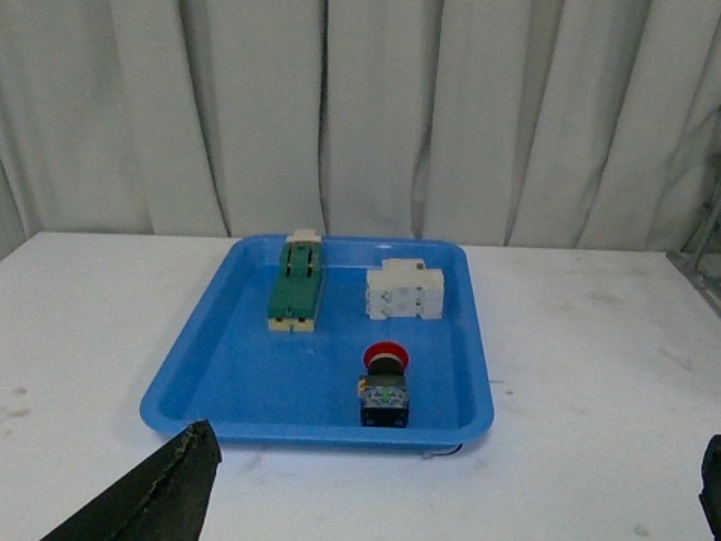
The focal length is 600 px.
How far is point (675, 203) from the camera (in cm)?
71.0
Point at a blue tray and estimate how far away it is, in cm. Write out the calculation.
Position in the image: (265, 385)
Edge pixels: (181, 335), (481, 347)
Size in pixels = √((481 − 181)² + (347 − 335)²) = 300 px
Actual size ≈ 25.9 cm
Depth = focal length × actual size / size in pixels = 600 × 25.9 / 300 = 51.8 cm
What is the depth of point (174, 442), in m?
0.090
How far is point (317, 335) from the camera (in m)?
0.575
